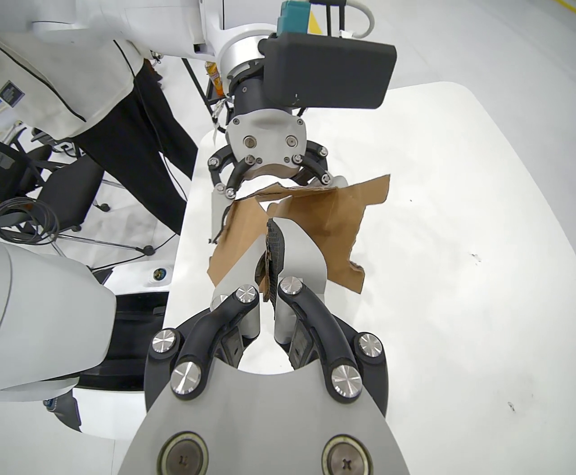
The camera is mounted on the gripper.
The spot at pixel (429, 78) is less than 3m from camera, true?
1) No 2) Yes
2

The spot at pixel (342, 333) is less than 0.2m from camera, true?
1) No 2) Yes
2

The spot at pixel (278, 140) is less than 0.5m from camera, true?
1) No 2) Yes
2

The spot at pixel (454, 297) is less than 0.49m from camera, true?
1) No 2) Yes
2

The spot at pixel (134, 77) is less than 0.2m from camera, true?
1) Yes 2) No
2

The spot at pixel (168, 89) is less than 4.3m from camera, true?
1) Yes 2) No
1

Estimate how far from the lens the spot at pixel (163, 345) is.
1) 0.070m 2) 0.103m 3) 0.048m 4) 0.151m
1

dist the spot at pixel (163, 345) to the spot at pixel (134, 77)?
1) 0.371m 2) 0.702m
2

